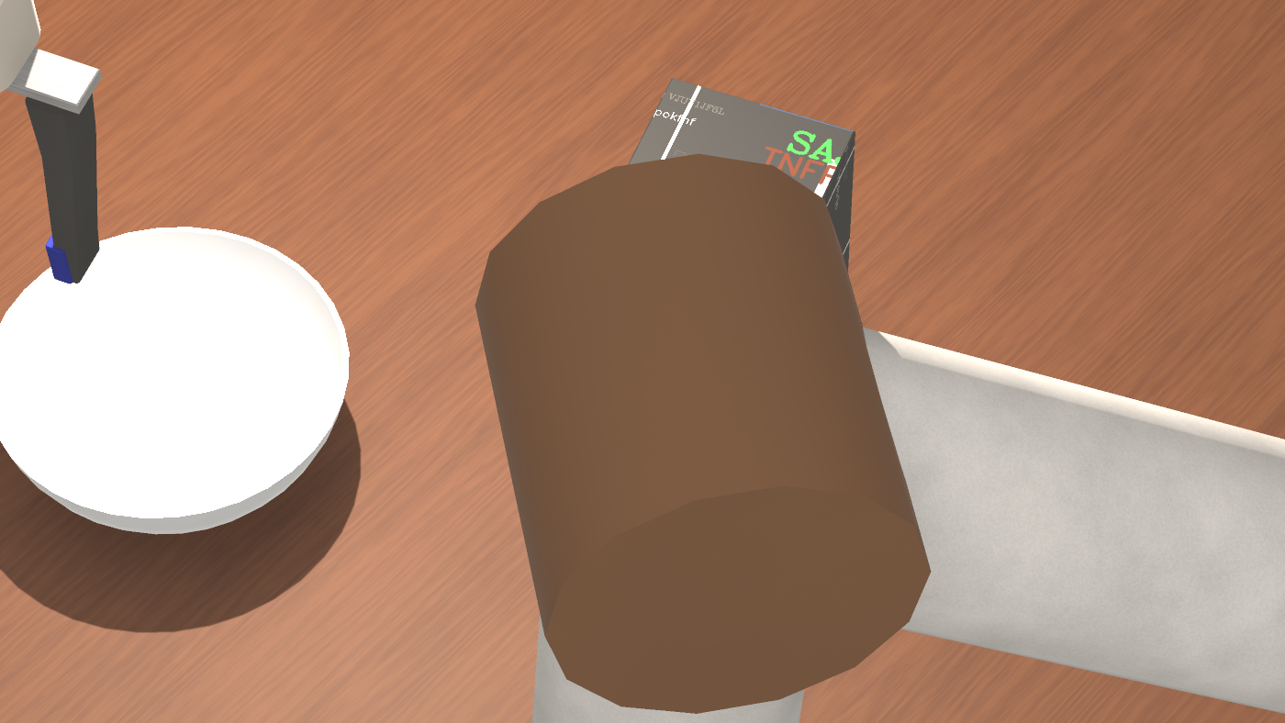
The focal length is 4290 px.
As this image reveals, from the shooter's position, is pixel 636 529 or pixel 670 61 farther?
pixel 670 61

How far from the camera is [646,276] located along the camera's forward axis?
44.53 inches

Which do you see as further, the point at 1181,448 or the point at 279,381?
the point at 279,381

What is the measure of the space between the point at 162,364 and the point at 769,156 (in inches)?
13.37

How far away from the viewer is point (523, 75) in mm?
2253

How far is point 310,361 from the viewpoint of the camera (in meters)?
2.102

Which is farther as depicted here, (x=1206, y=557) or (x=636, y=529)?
(x=1206, y=557)

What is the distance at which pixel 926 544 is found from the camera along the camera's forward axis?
116.0cm

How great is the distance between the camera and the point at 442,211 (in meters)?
2.198

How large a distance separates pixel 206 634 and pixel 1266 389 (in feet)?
1.761

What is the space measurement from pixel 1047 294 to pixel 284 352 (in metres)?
0.385

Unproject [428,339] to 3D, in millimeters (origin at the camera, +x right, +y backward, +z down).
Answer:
(-107, -2148, -11)

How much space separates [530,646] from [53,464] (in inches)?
9.88

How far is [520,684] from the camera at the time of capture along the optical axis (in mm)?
2024

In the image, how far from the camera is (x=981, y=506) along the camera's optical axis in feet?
3.825

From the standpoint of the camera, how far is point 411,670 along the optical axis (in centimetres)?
203.0

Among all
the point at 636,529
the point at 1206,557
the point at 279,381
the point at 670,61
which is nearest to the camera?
the point at 636,529

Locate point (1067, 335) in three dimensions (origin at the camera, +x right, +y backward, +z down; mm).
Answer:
(213, -2148, -13)

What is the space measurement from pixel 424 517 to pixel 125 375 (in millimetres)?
171

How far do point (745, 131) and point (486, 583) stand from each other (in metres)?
0.253

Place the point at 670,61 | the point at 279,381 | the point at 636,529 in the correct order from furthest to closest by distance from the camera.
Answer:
the point at 670,61 > the point at 279,381 > the point at 636,529

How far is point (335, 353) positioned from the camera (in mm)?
2079

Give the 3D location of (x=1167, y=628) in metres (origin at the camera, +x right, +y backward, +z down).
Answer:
(0.149, -1.213, 0.076)
